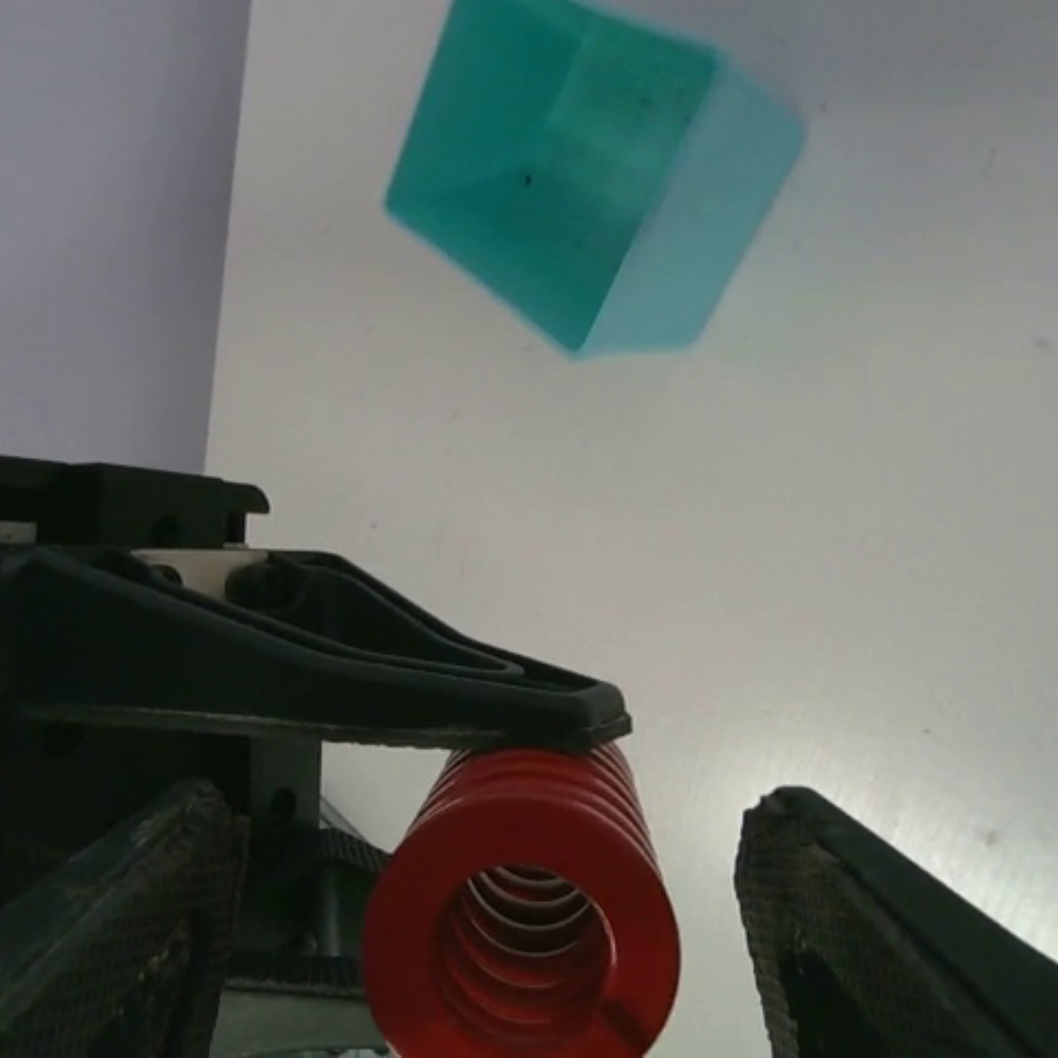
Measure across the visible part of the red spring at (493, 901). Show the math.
Actual size ~ 2.9 cm
Edge pixels: (371, 901), (668, 901)
Size in pixels = 668 - 371 = 297 px
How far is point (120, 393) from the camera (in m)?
0.674
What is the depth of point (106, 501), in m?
0.138
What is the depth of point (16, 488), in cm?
13.3
